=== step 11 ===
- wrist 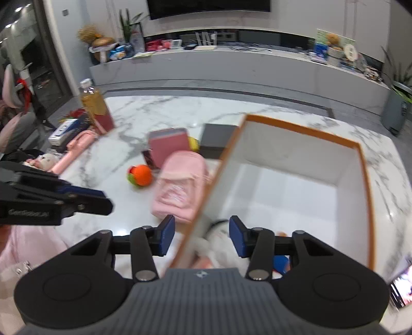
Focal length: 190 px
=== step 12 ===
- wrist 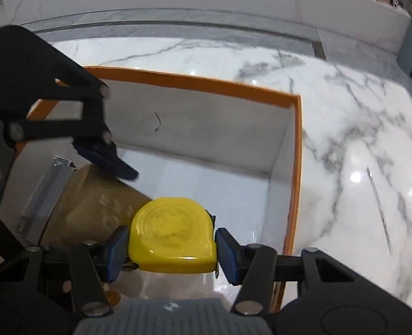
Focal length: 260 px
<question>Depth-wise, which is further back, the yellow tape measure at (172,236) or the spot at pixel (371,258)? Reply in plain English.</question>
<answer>The more distant is the spot at pixel (371,258).</answer>
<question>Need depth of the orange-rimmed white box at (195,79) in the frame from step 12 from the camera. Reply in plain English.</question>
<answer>The orange-rimmed white box at (195,79) in the frame from step 12 sits about 21.1 centimetres away.</answer>
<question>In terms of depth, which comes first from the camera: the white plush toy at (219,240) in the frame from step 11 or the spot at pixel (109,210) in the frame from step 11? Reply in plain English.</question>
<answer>Looks like the spot at pixel (109,210) in the frame from step 11.</answer>
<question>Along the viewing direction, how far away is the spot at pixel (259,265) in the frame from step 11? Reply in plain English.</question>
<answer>It's 6.3 centimetres away.</answer>
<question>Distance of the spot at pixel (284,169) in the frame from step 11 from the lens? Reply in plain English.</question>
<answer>It's about 37.7 centimetres away.</answer>
